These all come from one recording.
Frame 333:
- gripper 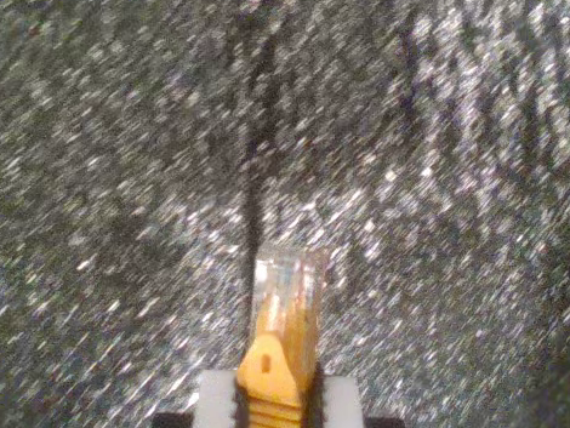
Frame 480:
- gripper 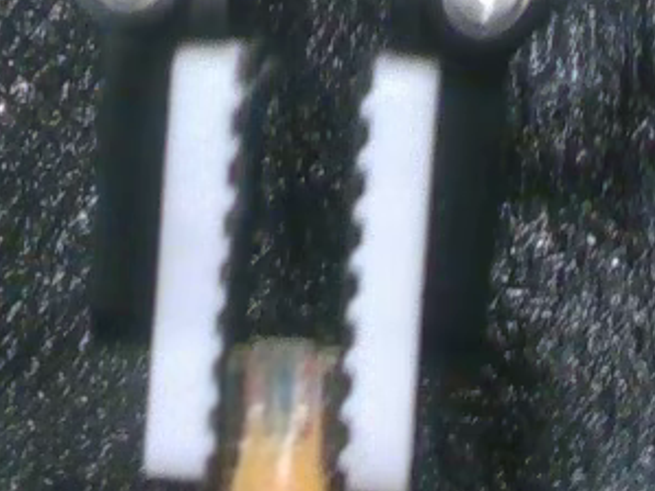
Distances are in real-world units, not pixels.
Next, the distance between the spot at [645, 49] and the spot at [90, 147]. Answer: approx. 18.1cm
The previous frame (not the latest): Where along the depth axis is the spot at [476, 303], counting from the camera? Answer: approx. 26.2cm
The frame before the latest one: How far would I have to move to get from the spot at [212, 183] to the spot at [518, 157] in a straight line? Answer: approx. 10.0cm
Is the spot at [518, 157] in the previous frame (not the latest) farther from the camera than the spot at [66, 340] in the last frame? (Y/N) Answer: N
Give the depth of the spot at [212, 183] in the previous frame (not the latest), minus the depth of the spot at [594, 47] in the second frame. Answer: -18.9cm
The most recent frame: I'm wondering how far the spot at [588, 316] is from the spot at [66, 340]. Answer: approx. 16.8cm
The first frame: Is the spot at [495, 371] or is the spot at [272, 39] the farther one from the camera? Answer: the spot at [495, 371]
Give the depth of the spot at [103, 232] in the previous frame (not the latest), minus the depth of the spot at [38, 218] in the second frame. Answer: -20.1cm
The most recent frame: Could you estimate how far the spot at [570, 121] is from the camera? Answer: approx. 42.5cm
